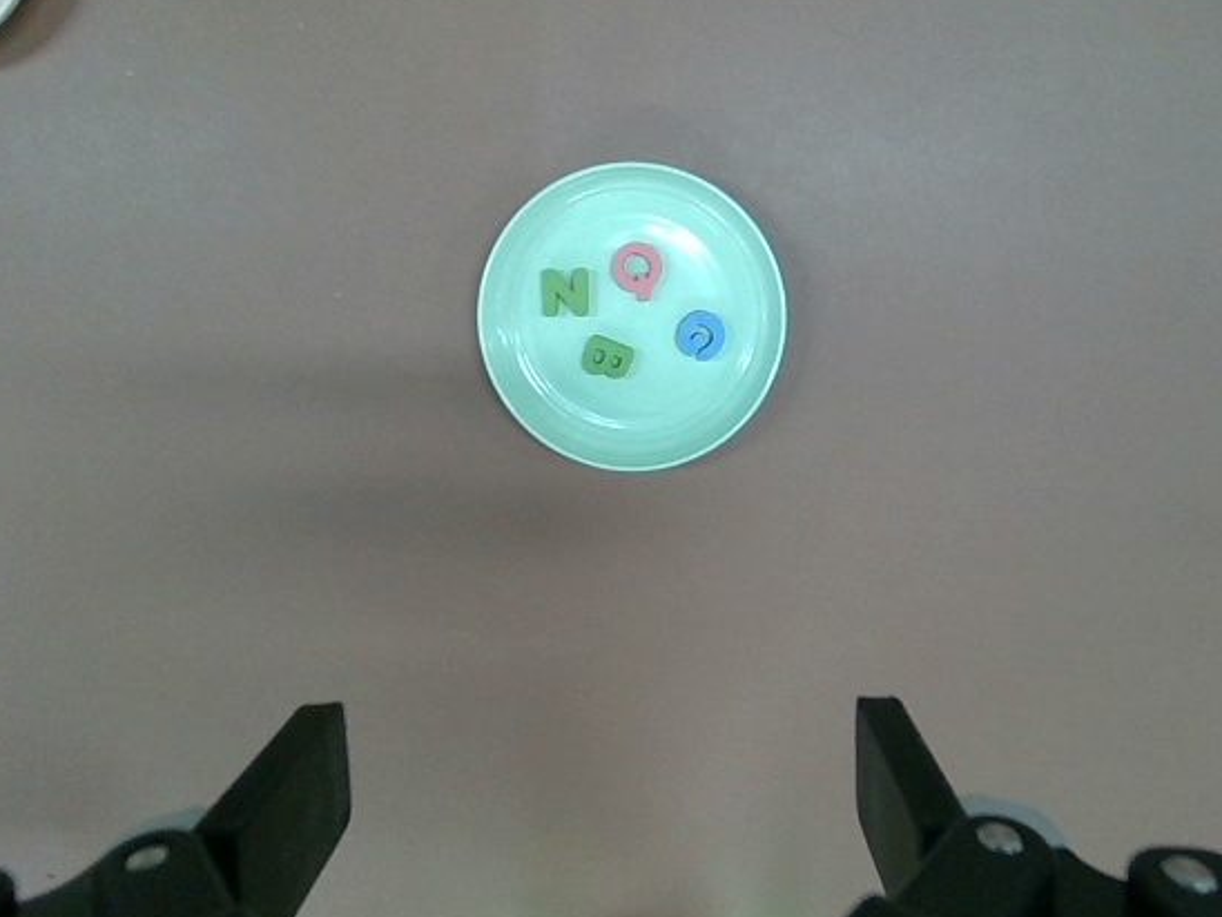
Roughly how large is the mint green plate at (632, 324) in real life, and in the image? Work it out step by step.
Physical span ≈ 19.8 cm
Edge pixels: (632, 163), (632, 469)
Span in pixels = 469 - 163 = 306 px
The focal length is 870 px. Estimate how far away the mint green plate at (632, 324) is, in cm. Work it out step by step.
Distance from the camera = focal length * physical span / span in pixels = 870 * 19.8 / 306 = 56.3 cm
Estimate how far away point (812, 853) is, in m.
0.642
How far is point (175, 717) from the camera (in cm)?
63.6
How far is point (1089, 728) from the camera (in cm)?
62.1
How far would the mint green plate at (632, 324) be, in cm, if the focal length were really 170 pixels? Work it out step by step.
Distance from the camera = focal length * physical span / span in pixels = 170 * 19.8 / 306 = 11.0 cm
